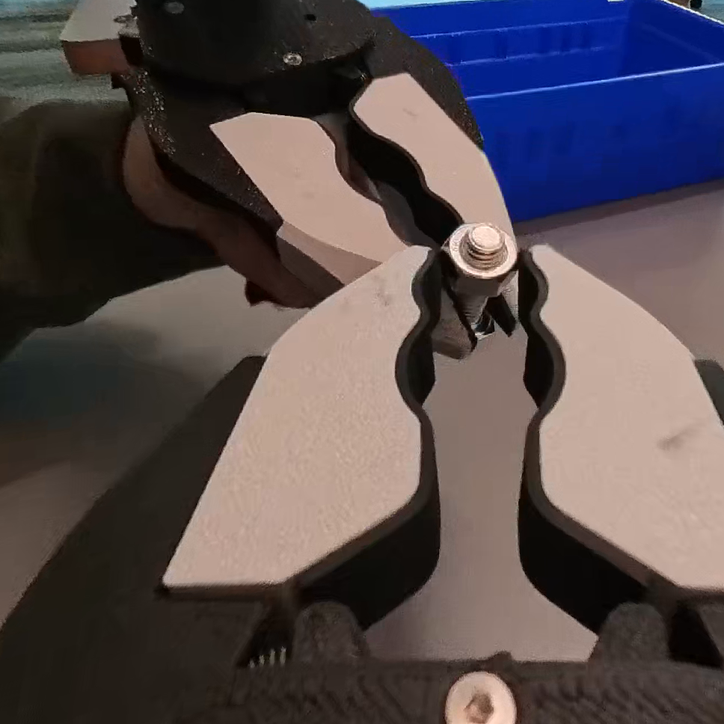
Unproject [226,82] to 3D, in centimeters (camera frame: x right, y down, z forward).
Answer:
(-3.6, -8.0, 17.2)

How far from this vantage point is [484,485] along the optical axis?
272mm

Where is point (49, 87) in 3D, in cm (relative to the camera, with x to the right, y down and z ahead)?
(-124.6, -116.8, 268.7)

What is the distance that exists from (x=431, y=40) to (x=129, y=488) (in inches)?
20.27

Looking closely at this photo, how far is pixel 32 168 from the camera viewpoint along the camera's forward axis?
25.0 cm

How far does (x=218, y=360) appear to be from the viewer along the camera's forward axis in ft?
1.147

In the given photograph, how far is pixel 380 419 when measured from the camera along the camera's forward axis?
86 millimetres

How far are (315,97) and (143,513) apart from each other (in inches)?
5.88

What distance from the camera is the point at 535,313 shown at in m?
0.101

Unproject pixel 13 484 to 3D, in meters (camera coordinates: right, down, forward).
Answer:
(-0.144, 0.049, 0.307)

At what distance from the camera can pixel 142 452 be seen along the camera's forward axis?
311 millimetres

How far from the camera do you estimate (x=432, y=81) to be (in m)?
0.183

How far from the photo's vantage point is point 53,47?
3089mm

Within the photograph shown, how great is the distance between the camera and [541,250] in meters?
0.116
